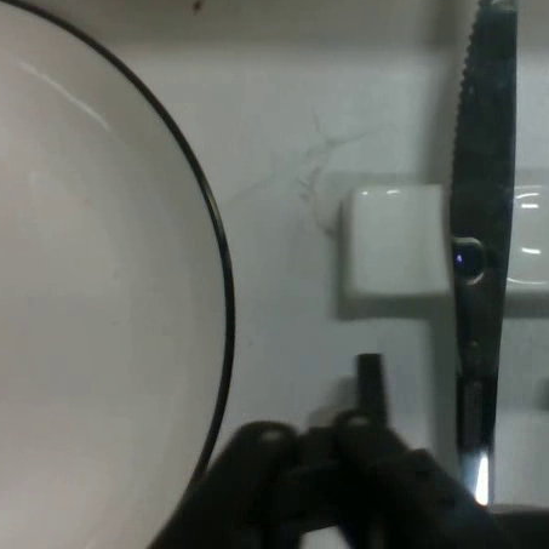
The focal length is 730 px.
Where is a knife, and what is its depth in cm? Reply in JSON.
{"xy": [485, 136], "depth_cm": 19.5}
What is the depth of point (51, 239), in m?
0.203
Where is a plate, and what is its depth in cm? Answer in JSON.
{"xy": [103, 291], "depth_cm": 20.1}
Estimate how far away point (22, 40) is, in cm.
19.5
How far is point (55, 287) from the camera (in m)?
0.201
